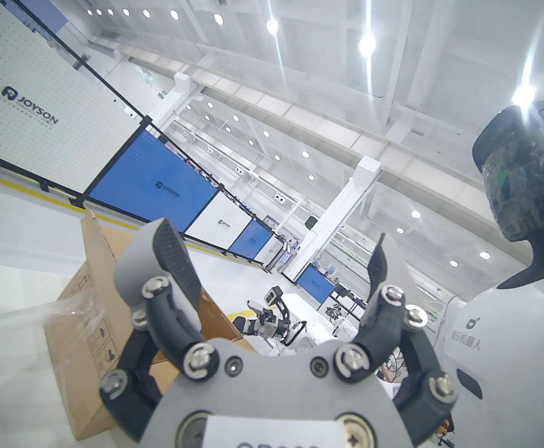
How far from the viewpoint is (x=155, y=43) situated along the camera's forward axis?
10227 millimetres

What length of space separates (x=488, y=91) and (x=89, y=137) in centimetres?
905.8

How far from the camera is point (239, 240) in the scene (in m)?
5.01

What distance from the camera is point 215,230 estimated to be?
4.08 m

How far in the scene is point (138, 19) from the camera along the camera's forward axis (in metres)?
9.50

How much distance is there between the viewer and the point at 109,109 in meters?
1.81

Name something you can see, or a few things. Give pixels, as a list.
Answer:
- box (82, 323)

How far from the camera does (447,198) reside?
700.1 centimetres

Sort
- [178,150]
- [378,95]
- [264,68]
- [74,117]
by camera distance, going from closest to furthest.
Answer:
[74,117] → [178,150] → [378,95] → [264,68]

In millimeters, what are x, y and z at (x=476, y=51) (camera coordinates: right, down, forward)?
(5238, -4573, 4574)

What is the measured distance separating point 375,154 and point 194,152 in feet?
28.92

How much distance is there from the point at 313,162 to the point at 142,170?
9.64 metres

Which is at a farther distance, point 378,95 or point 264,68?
point 264,68

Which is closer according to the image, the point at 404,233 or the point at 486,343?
the point at 486,343

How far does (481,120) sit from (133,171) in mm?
9440

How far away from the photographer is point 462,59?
16.359 ft

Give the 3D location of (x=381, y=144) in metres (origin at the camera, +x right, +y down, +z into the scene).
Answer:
(4.362, -3.361, 8.438)

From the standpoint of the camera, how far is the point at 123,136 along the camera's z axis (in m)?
2.03
